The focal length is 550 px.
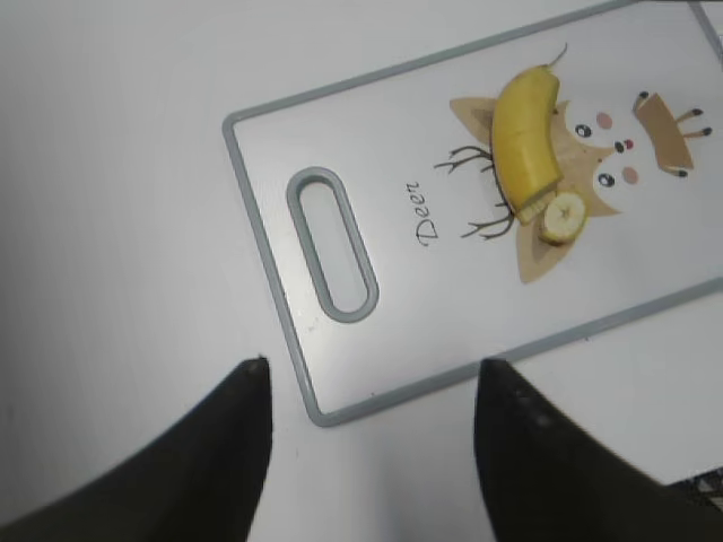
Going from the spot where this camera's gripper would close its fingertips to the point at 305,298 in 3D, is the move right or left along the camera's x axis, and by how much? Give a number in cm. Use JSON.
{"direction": "left", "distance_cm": 4.1}

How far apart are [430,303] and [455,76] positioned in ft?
0.519

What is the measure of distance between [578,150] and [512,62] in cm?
7.6

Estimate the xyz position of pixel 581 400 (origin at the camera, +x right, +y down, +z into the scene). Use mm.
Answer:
(137, 92, 353)

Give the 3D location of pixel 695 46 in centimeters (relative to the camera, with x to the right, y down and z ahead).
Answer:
(23.1, -14.6, 39.2)

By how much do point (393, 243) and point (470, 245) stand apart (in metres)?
0.050

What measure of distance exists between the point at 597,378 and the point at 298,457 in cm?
19.5

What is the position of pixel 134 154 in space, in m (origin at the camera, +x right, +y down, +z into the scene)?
(-0.155, -0.068, 0.375)

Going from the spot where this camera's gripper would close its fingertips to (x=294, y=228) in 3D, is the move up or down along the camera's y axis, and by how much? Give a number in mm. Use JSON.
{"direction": "up", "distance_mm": 50}

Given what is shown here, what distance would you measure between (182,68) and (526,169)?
244mm

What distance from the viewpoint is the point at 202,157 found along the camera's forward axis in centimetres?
37.6

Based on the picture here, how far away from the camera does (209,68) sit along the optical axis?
0.388 m

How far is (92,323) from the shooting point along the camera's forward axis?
353 mm

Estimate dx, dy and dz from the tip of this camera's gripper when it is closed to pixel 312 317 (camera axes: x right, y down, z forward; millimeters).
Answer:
(-36, 8, 232)

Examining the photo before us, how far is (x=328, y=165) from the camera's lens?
0.371 metres

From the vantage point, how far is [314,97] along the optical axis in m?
0.378

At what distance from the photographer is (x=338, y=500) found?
0.338m

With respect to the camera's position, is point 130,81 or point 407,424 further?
point 130,81

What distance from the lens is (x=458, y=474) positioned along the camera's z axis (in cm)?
34.2

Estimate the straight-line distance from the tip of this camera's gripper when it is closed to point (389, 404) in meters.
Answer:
0.232

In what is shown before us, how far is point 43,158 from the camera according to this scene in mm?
372

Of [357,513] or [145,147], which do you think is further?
[145,147]

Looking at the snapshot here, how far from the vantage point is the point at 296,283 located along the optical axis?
0.356m

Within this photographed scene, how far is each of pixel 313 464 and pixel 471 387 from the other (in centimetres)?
10.9
